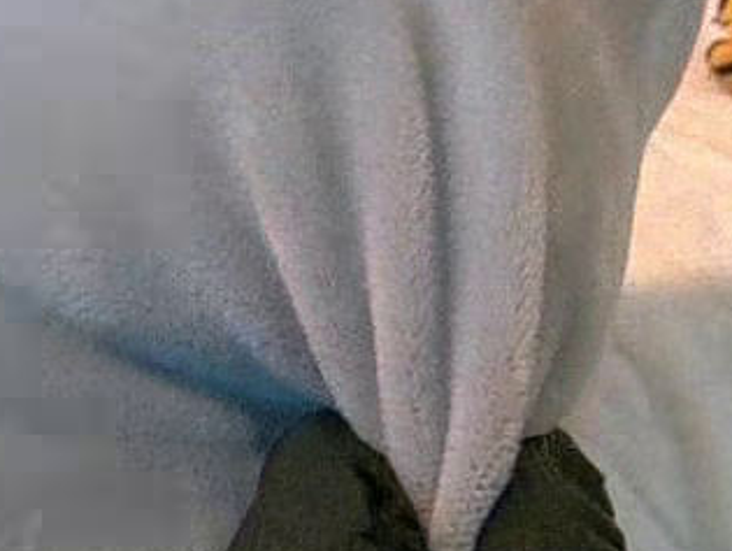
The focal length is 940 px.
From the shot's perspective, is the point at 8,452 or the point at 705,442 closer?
the point at 8,452

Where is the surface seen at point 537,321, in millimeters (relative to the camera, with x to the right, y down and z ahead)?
(16, 4, 87)

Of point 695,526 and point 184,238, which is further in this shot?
point 695,526

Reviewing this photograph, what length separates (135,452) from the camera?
0.090 m

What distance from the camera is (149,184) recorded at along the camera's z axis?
9.6cm

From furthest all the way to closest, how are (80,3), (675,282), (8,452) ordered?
(675,282)
(80,3)
(8,452)

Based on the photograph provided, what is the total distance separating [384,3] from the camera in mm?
108

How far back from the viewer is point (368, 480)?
0.255 ft

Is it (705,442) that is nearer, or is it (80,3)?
(80,3)

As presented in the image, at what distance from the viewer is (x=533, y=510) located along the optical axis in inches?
2.91

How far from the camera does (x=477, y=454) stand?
0.077m

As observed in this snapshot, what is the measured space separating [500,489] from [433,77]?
4.6 cm

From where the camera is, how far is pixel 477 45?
0.106 metres

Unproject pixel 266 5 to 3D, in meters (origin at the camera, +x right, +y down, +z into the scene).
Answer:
(-0.011, -0.030, 0.109)

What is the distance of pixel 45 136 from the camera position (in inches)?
3.87

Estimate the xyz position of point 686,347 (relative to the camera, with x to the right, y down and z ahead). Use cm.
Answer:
(11.3, 2.6, 33.4)

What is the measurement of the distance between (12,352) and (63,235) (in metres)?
0.012

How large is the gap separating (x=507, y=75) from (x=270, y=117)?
0.085 ft

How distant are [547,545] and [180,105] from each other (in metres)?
0.059

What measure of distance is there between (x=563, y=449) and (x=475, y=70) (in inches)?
1.66

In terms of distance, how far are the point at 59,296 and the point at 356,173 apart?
0.104ft

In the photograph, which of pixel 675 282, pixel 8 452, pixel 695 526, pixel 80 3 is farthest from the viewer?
pixel 675 282

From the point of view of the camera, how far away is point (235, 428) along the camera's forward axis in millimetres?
94
